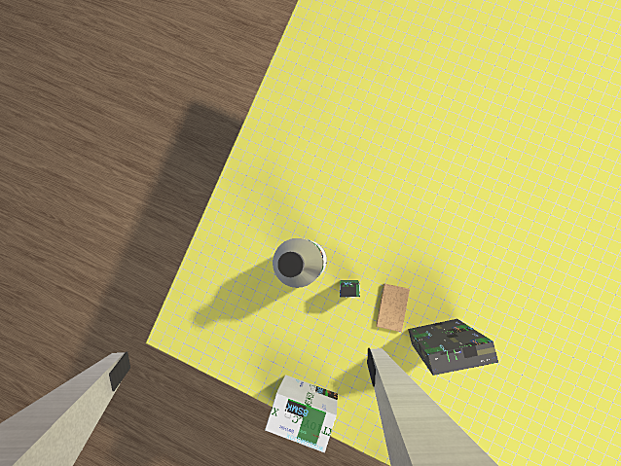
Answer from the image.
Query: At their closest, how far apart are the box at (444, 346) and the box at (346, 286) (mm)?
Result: Around 98 mm.
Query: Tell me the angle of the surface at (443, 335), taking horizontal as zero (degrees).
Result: Around 90°.
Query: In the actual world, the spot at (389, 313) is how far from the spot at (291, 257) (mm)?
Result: Around 237 mm.
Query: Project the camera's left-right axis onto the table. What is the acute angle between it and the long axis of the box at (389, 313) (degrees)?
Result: Around 79°.
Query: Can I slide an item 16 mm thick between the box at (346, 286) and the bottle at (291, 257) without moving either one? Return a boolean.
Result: True
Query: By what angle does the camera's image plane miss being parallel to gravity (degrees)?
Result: Around 84°.
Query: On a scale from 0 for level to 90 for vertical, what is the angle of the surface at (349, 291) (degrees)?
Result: Around 1°.
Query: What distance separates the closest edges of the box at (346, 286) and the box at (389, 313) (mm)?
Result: Around 37 mm.
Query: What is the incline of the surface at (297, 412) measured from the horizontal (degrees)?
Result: Around 0°.
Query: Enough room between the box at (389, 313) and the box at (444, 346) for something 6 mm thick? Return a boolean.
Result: True
